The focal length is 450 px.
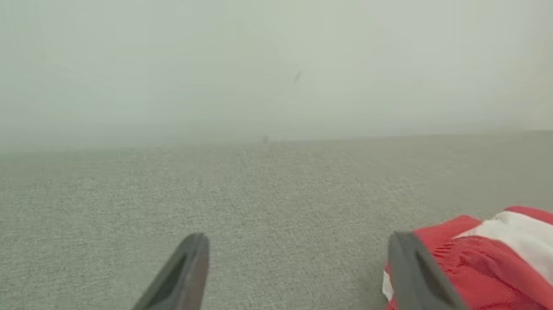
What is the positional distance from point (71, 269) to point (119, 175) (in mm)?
104

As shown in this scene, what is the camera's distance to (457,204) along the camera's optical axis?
382 millimetres

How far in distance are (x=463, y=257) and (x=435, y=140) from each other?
1.067 ft

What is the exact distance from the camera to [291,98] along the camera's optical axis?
1.927 feet

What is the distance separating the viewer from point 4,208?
30.0 centimetres

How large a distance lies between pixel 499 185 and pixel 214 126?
33.1 cm

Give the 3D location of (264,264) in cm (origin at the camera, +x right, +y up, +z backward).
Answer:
(-0.7, -7.1, -28.5)

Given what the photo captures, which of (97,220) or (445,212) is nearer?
(97,220)

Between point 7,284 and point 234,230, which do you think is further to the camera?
point 234,230

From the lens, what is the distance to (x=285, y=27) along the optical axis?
1.772 ft

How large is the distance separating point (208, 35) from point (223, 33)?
0.02 m

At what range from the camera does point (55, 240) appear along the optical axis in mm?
279

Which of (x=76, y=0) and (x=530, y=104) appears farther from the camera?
(x=530, y=104)

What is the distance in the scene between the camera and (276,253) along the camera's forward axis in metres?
0.29

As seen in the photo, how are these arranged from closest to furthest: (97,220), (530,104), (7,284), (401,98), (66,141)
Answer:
(7,284)
(97,220)
(66,141)
(401,98)
(530,104)

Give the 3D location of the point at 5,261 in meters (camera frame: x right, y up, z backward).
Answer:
(-0.158, -0.062, -0.259)

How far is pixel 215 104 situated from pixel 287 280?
32.5 cm

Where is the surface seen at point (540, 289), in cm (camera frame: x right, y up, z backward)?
(11.8, -5.9, -18.8)

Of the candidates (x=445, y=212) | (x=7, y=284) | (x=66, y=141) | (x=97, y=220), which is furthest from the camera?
(x=66, y=141)

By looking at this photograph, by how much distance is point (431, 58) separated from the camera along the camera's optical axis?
0.63 metres

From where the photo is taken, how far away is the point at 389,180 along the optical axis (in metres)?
0.40

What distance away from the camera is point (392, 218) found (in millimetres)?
350

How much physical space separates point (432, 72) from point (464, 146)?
0.17 metres
